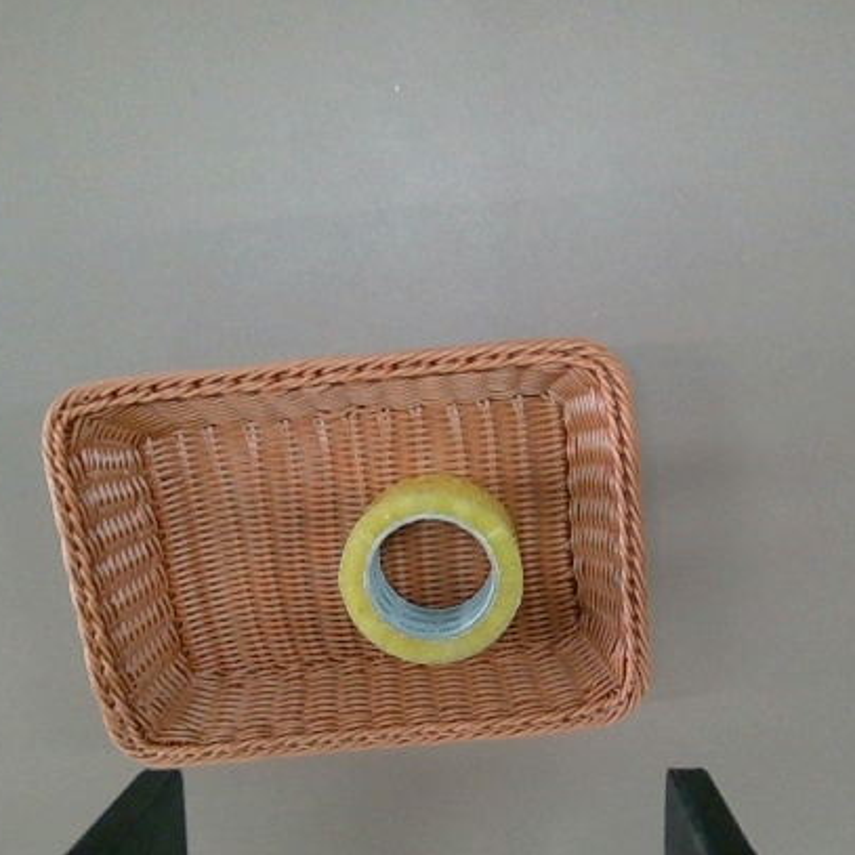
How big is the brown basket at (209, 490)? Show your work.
Physical span ≈ 34.4 cm
Opposite edges: (70, 579), (640, 527)
Span in the image = √((640 − 70)² + (579 − 527)²) = 572 px
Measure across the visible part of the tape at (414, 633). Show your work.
Physical span ≈ 11.0 cm
Opposite edges: (341, 569), (522, 569)
Span in the image = 522 − 341 = 181 px
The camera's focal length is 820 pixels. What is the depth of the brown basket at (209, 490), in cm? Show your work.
Distance = focal length × physical span ÷ span in the image = 820 × 34.4 ÷ 572 = 49.3 cm
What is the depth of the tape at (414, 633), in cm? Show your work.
Distance = focal length × physical span ÷ span in the image = 820 × 11.0 ÷ 181 = 49.8 cm
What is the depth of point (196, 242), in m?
0.505
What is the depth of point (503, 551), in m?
0.495
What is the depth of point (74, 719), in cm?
56.5
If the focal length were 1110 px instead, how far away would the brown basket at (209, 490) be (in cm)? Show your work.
Distance = focal length × physical span ÷ span in the image = 1110 × 34.4 ÷ 572 = 66.8 cm
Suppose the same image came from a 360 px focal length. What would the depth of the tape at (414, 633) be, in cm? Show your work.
Distance = focal length × physical span ÷ span in the image = 360 × 11.0 ÷ 181 = 21.9 cm
